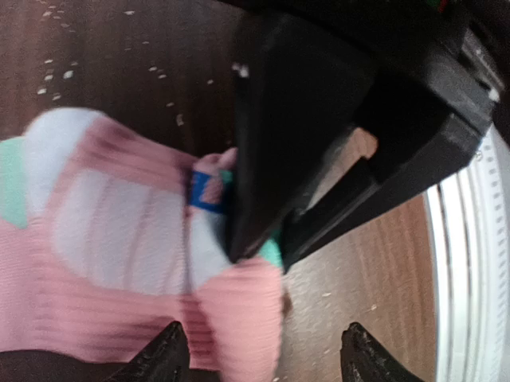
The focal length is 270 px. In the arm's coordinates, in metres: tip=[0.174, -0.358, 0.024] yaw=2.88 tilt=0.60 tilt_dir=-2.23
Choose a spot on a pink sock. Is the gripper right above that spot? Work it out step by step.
Pink sock: pixel (108, 256)
Spot straight below the gripper: (263, 335)
Offset right in the image ≈ -0.060 m
Offset up in the image ≈ 0.030 m
Image right, in the arm's axes = (cos(yaw), sin(yaw)) = (cos(2.88), sin(2.88)) = (-0.966, 0.259)
Image up, in the arm's axes = (-sin(yaw), cos(yaw)) = (-0.259, -0.966)
Move = offset right · image right + offset up · image up = -0.060 · (-0.966, 0.259) + 0.030 · (-0.259, -0.966) = (0.050, -0.045) m
Goal = tip + move = (0.174, -0.358) + (0.050, -0.045) = (0.224, -0.403) m
Length of the move = √(0.050² + (-0.045)²) = 0.067 m
Lined up (within 0.02 m)? 0.067 ≥ 0.02, so no
